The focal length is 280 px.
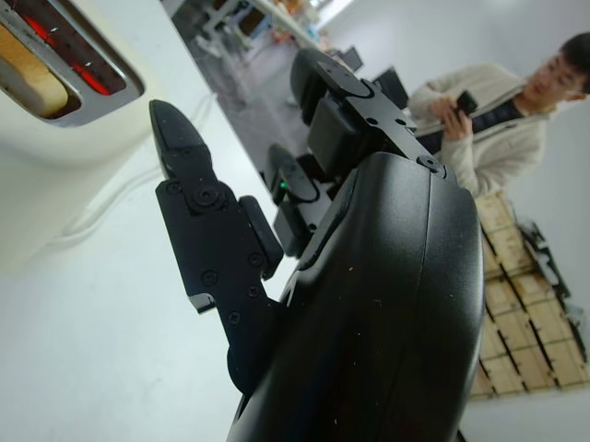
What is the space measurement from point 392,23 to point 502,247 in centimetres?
238.3

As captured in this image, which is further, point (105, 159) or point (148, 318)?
point (148, 318)

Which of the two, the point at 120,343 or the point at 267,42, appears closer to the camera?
the point at 120,343

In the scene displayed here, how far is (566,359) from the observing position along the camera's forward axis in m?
2.071

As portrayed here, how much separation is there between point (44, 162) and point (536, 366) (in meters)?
3.217

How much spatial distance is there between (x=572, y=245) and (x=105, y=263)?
119.03 inches

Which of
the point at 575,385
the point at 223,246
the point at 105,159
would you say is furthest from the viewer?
the point at 575,385

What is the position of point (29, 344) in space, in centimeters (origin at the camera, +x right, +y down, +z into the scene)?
(-19.0, 9.6, 20.0)

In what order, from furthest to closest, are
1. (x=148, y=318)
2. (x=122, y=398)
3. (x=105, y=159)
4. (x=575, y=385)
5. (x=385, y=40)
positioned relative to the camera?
1. (x=385, y=40)
2. (x=575, y=385)
3. (x=148, y=318)
4. (x=122, y=398)
5. (x=105, y=159)

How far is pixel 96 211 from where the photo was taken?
279 millimetres

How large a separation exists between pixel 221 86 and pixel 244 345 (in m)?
2.396

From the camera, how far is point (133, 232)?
0.305m

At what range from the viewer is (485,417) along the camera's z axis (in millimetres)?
2425

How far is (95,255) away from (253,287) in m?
0.259

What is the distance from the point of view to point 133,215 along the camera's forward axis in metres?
0.312

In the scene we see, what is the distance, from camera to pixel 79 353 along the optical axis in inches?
8.85

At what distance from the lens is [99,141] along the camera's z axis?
5.41 inches

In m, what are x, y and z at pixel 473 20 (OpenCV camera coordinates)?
(1.720, -1.789, 2.481)

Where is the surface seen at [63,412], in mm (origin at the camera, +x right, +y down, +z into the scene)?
(-166, 148, 201)

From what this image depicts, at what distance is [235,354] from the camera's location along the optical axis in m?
0.064

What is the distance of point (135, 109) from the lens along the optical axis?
0.162 meters

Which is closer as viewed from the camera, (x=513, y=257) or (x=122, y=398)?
(x=122, y=398)

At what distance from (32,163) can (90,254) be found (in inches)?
6.61
